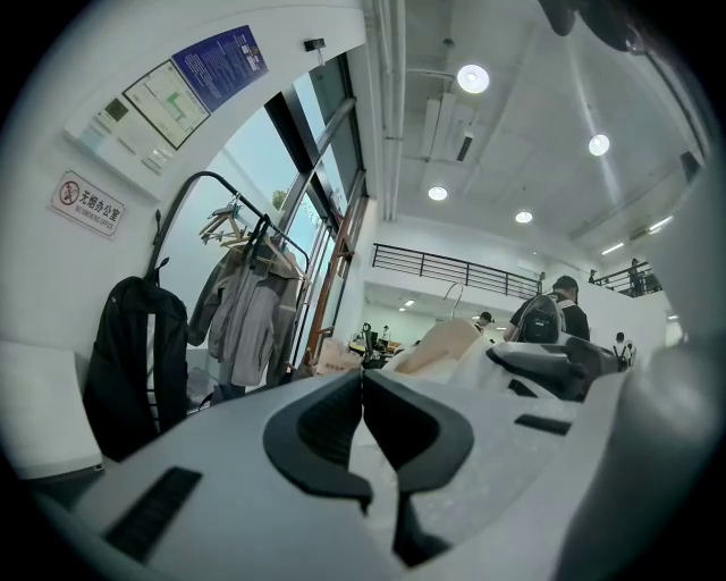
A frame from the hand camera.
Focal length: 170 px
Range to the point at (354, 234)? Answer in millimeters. Approximately 4255 mm
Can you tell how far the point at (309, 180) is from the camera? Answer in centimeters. Approximately 157.6 cm
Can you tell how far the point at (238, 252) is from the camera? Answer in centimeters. Approximately 83.1 cm
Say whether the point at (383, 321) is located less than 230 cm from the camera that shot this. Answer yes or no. No
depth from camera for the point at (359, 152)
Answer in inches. Approximately 122.0 in
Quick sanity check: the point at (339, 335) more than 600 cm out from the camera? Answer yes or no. No
